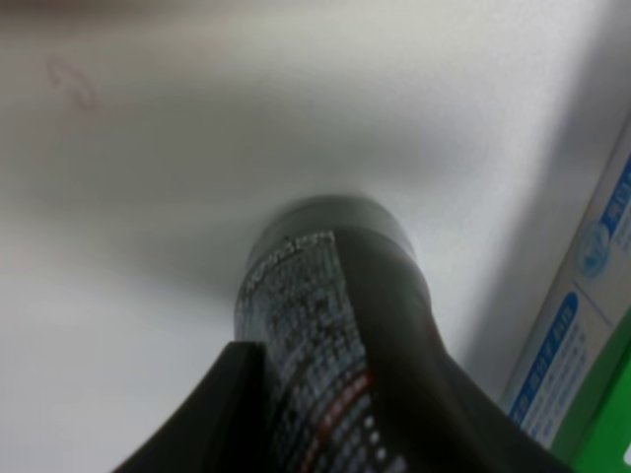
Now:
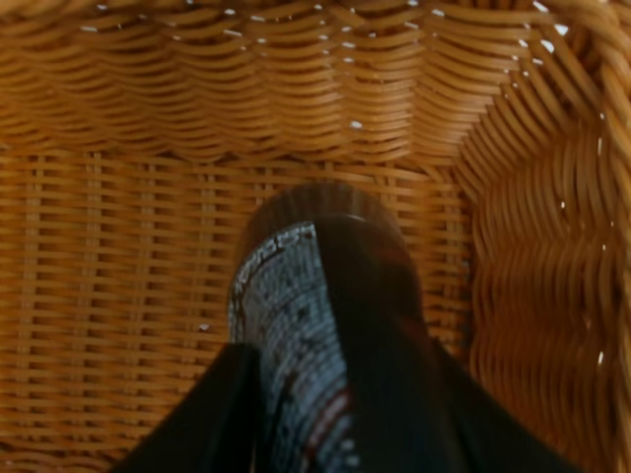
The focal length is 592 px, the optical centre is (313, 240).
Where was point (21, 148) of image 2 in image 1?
out of view
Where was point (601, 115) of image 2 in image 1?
out of view
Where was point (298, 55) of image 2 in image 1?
out of view
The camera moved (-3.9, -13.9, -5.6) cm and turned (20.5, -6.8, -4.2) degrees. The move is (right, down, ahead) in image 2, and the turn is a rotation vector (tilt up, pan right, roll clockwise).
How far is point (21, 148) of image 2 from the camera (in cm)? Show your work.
In image 1: out of view, so can't triangulate
Depth ≈ 22.2 cm
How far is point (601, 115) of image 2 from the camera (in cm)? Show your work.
In image 1: out of view, so can't triangulate
Depth ≈ 13.2 cm
